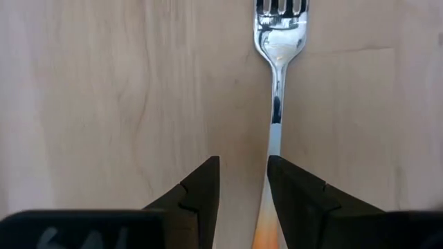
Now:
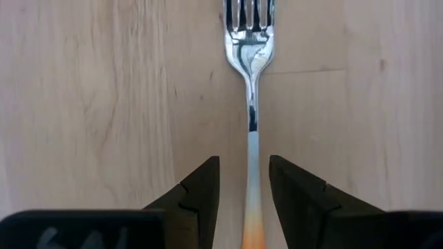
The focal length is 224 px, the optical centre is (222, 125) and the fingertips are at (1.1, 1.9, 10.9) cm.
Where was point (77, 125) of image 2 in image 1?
[111, 113]
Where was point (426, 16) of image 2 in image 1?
out of view
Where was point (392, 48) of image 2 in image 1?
out of view
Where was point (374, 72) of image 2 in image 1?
[431, 49]
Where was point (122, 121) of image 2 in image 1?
[155, 108]
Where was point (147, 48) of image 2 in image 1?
[179, 33]
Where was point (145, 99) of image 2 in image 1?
[178, 86]
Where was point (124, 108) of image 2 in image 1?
[157, 95]
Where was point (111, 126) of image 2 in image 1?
[144, 114]
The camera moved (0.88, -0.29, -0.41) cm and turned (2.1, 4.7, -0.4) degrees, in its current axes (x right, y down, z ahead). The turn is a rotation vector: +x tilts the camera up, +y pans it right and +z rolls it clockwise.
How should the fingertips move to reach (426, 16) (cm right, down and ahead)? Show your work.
Match in image 1: out of view, so can't triangulate
Estimated depth ≈ 11.6 cm
Right of the camera = (x - centre x) · depth / focal length = (426 - 222) · 11.6 / 224 = 10.6 cm
Down from the camera = (y - centre y) · depth / focal length = (16 - 125) · 11.6 / 224 = -5.6 cm
Offset = (right, down, depth) - fingertips = (10.6, -5.6, 11.6) - (1.1, 1.9, 10.9) = (9.5, -7.5, 0.7) cm
Between the fingers? no
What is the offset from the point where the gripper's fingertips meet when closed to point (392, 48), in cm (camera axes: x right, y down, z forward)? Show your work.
Match in image 1: out of view, so can't triangulate
Estimated depth ≈ 11.8 cm
Right of the camera ≈ 9.1 cm
Down from the camera ≈ -4.2 cm
Offset = (right, down, depth) - fingertips = (9.1, -4.2, 11.8) - (1.1, 1.9, 10.9) = (8.0, -6.1, 0.9) cm
Between the fingers? no
